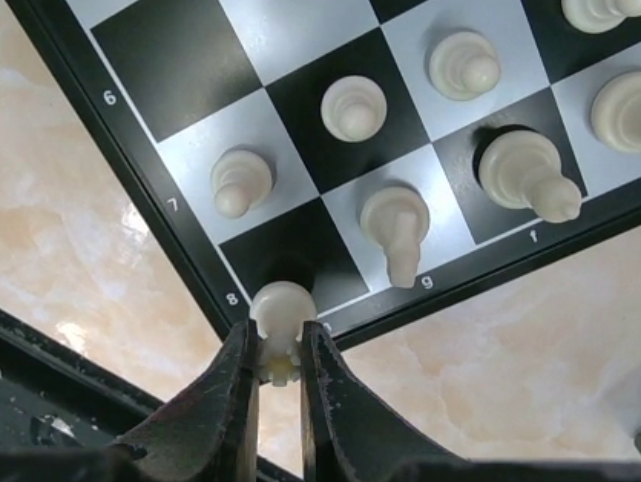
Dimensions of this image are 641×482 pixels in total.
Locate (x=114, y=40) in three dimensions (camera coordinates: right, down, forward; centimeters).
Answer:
(-5.0, -4.9, 14.5)

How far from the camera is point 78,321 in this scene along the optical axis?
19.2cm

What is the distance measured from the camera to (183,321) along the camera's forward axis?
0.630 feet

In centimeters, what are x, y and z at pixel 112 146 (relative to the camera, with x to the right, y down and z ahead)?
(-5.4, -2.5, 15.5)

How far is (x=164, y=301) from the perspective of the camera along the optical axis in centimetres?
18.9

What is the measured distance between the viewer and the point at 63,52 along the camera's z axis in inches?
5.77

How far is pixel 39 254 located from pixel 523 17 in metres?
0.15

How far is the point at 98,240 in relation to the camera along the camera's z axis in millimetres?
182

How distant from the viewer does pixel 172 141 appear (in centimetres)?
15.4

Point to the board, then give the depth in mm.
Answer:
[154,34], 145 mm

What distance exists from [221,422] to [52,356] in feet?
0.46

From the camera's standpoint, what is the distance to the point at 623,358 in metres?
0.20

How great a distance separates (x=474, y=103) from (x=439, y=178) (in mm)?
21

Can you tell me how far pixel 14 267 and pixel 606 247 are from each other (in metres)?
0.18

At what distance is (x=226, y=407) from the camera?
3.56 inches

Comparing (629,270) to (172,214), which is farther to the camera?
(629,270)

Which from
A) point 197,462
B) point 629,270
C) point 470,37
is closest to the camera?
point 197,462

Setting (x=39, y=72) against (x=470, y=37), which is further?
(x=39, y=72)
